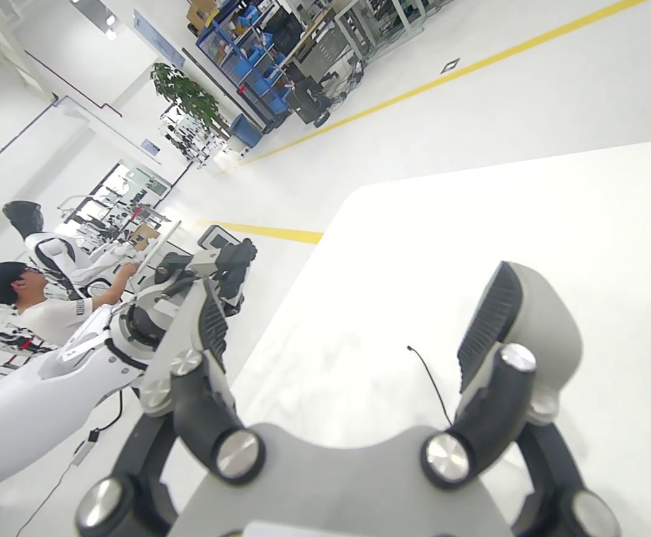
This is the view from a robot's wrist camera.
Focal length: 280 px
The camera depth at point (98, 281) is 8.0 ft.
Measured in 3D, the distance from point (526, 357) to point (128, 115) is 24.4 ft.
Point (140, 34) lies at roughly 14.1 ft from the camera.
The estimated depth of point (128, 115) from the camera is 18.5 ft.
Seen from the camera, point (401, 140) lies at a depth of 6.4 ft.
